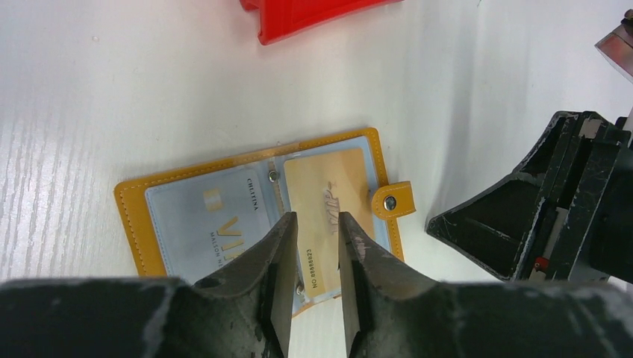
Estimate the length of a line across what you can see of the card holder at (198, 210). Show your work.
True size ≈ 16.4 cm
Opposite edges: (136, 264), (412, 201)
Size in the image = √((412 - 136)² + (264 - 201)²) = 283 px
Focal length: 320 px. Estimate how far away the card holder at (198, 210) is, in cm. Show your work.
Distance from the camera = focal length · true size / size in the image = 320 · 16.4 / 283 = 18.5 cm
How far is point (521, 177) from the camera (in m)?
0.19
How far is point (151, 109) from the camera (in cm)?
16.0
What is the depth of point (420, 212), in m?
0.25
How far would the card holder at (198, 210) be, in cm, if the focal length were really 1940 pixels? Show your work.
Distance from the camera = focal length · true size / size in the image = 1940 · 16.4 / 283 = 112.4 cm
